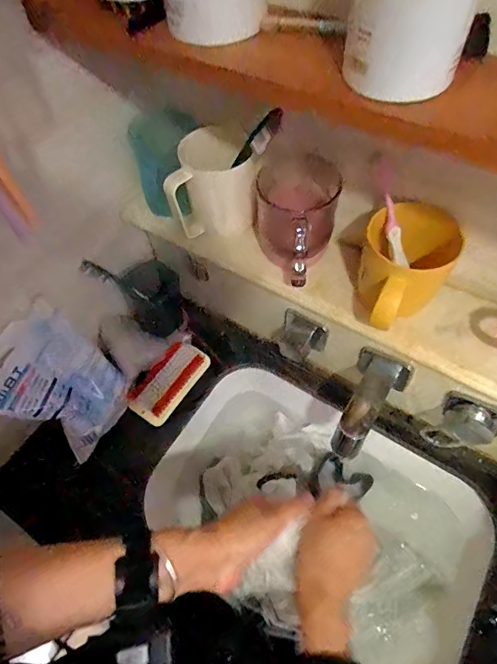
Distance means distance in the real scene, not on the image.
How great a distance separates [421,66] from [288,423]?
0.51 metres

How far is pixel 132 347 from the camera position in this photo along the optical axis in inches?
23.26

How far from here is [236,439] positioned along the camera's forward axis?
655 millimetres

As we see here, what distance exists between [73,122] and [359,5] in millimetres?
328

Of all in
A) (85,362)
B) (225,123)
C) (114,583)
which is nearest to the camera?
(114,583)

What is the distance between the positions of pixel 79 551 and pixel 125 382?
27.4 centimetres

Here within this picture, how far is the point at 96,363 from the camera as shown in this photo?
0.56m

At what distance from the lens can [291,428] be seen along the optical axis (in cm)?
64.7

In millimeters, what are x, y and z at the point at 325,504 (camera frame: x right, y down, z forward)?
(80, 178, 415)

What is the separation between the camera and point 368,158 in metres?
0.38

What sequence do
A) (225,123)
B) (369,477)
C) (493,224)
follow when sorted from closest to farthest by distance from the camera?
(493,224)
(225,123)
(369,477)

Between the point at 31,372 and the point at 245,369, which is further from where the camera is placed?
the point at 245,369

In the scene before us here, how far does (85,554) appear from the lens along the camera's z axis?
0.33 m

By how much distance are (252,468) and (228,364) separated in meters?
0.16

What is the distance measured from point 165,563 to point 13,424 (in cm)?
27.3

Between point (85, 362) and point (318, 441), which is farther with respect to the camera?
point (318, 441)

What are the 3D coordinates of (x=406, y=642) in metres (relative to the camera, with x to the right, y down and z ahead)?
(0.193, 0.379, 0.492)

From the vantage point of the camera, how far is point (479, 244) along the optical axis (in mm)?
392

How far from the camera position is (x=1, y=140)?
0.36m

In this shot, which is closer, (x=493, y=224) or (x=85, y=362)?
(x=493, y=224)

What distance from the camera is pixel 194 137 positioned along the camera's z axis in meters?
0.43

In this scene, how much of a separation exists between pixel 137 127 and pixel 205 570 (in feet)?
1.50

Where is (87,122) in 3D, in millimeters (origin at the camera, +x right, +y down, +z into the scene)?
(-178, -232, 446)
